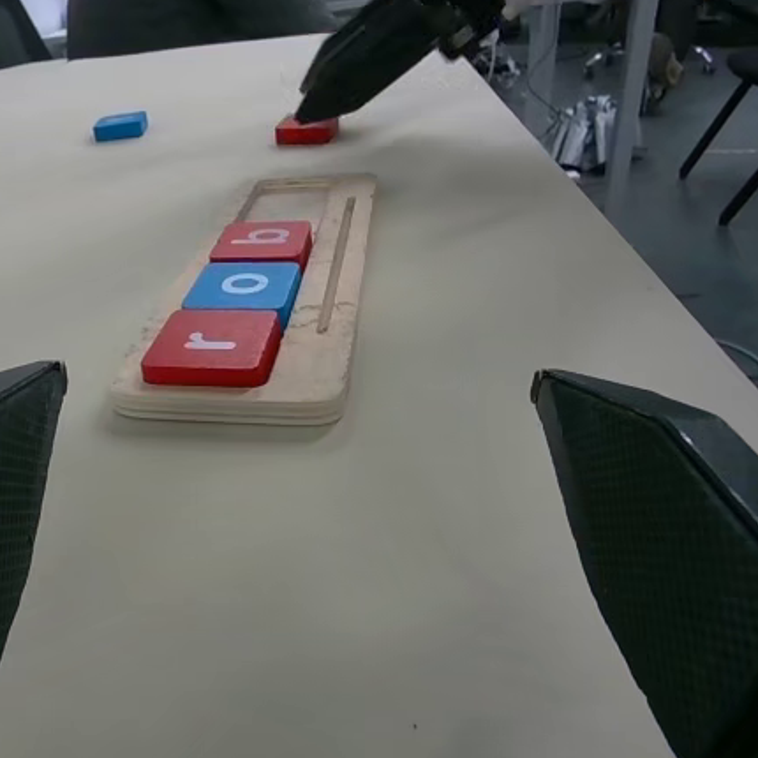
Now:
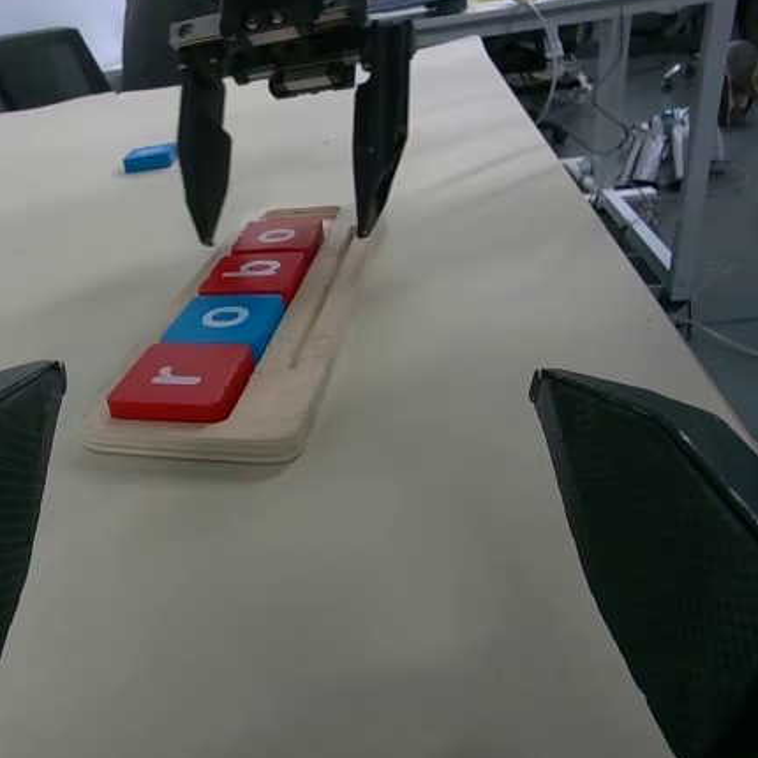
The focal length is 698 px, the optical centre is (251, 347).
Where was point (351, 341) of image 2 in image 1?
[367, 308]
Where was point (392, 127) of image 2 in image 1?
moved
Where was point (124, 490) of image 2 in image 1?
[166, 456]
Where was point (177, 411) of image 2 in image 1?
[214, 376]
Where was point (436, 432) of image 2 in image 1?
[470, 394]
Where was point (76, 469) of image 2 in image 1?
[110, 435]
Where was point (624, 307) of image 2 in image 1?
[624, 277]
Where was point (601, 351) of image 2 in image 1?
[611, 317]
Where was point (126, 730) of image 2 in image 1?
[228, 685]
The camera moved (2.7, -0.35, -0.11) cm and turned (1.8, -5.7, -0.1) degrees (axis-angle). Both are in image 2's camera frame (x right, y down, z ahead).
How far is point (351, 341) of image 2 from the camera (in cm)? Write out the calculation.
Same point in image 1: (367, 308)
Lens distortion: small
Without the rotation = (367, 308) rotated by (-1.8, 5.7, 0.1) degrees = (440, 330)
Parallax in x = 440 - 351 = 89 px
Pixels from centre = 440 - 251 = 189 px
Depth = (focal length * move right - pixels from centre * move ahead) / parallax = (698 * 2.7 - 189 * (-0.11)) / 89 = (1884.6 - (-20.79)) / 89 = 1905.39 / 89 = 21.4 cm
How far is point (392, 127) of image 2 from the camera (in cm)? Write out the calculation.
Same point in image 1: it moved, so can't triangulate
Estimated depth ~ 24.6 cm
